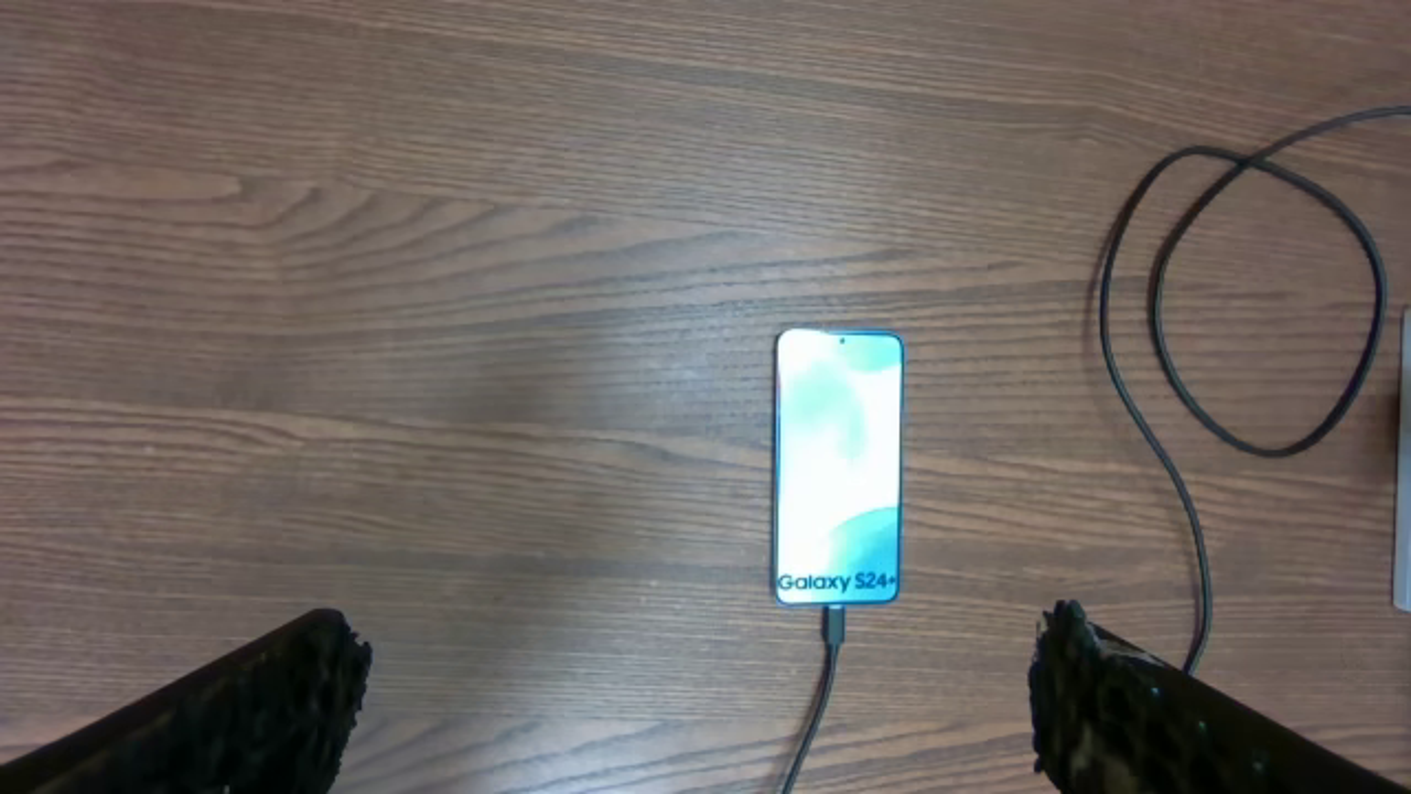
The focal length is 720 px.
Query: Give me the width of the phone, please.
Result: The real-world width of the phone is close to 7.5 cm.
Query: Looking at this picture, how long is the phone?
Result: The physical length of the phone comes to roughly 15.7 cm.
